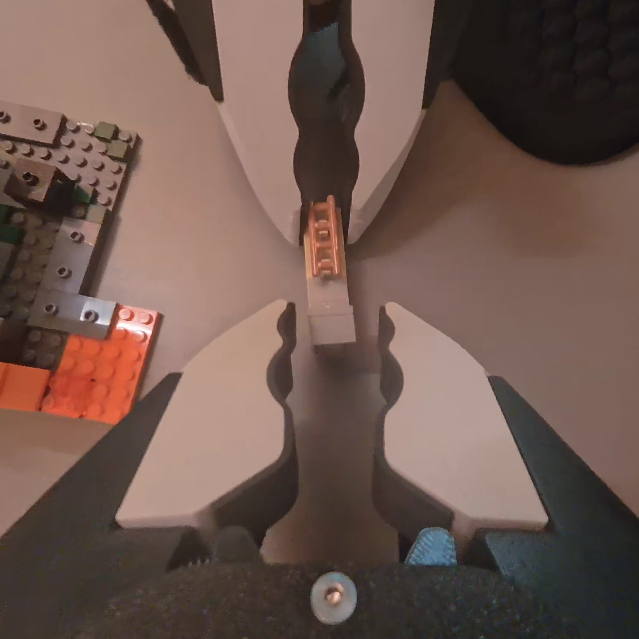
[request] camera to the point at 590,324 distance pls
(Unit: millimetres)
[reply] 167 mm
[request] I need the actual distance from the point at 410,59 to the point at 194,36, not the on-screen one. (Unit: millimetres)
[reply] 67 mm
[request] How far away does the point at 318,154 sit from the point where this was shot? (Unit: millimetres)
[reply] 187 mm
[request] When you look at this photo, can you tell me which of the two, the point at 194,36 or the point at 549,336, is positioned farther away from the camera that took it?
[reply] The point at 549,336
